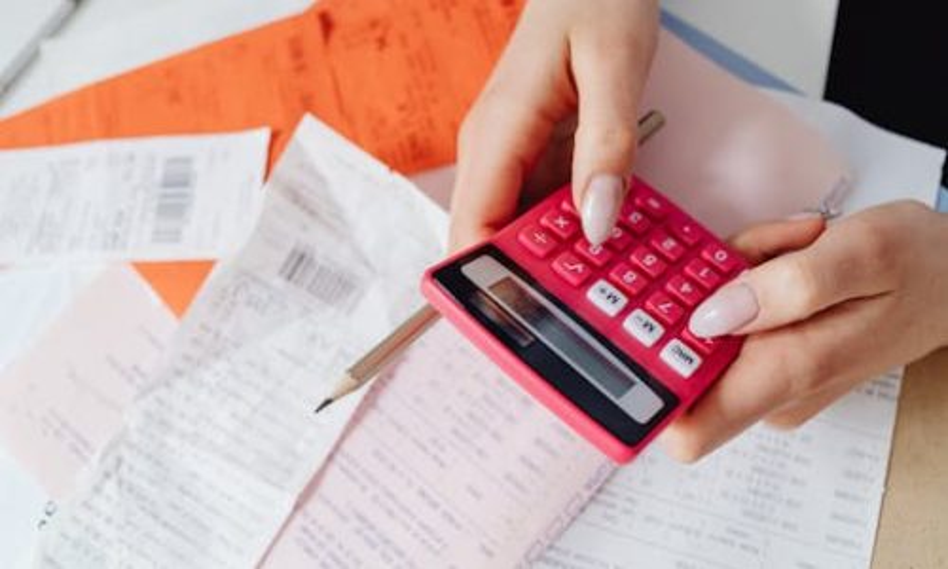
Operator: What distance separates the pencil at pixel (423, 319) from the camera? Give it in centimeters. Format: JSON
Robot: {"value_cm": 46.3}
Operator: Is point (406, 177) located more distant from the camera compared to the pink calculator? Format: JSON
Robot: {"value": true}
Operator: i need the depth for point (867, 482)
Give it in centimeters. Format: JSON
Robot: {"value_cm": 46.7}
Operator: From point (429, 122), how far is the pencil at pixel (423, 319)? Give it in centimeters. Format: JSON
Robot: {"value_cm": 11.0}
